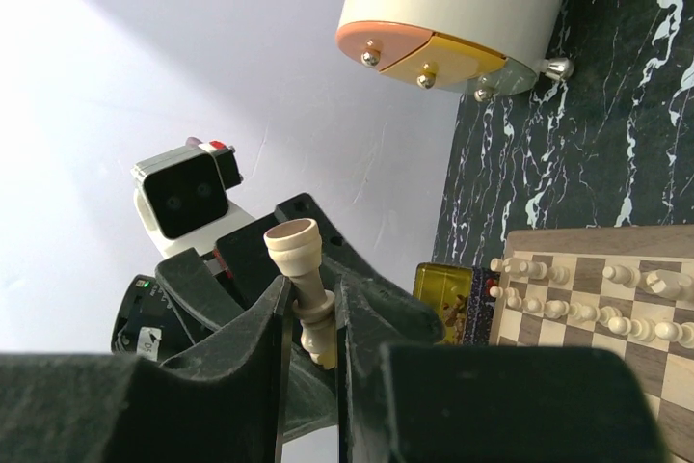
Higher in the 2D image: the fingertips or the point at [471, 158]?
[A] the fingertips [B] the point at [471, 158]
B
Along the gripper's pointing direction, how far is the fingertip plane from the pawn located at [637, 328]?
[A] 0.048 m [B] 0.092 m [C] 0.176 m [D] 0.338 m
A
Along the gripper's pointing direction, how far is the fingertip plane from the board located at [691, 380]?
0.008 m
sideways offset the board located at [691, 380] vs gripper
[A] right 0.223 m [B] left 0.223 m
A
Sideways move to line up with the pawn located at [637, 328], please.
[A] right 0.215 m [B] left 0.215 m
A
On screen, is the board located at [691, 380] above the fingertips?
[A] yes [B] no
B
